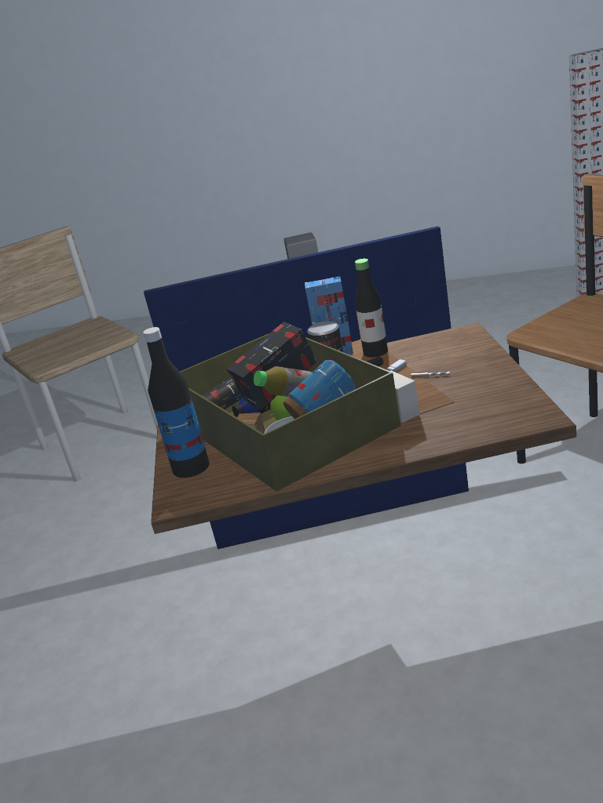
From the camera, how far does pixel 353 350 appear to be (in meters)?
1.99

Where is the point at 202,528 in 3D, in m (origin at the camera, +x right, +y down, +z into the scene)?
(-0.328, 0.424, 2.689)

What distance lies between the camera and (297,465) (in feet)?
4.91

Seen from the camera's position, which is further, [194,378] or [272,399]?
[194,378]

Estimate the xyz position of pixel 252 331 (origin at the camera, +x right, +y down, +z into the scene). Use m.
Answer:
(-0.138, -0.197, 2.269)

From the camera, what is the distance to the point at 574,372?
3168 mm

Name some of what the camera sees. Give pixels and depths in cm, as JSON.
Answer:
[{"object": "bottle", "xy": [280, 379], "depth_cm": 159.2}]

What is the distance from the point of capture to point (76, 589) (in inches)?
99.36

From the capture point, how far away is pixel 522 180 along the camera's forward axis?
402.8 centimetres

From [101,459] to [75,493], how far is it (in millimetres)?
241

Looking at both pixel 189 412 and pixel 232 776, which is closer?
pixel 189 412

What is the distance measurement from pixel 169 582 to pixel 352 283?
106.0 centimetres

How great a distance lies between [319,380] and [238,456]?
0.22m

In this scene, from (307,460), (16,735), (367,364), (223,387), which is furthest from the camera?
(16,735)

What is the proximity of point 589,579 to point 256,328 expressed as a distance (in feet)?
3.69

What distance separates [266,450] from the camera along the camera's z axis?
56.96 inches

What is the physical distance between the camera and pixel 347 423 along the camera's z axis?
153.4 cm

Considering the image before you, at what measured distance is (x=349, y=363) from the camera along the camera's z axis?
1676 millimetres
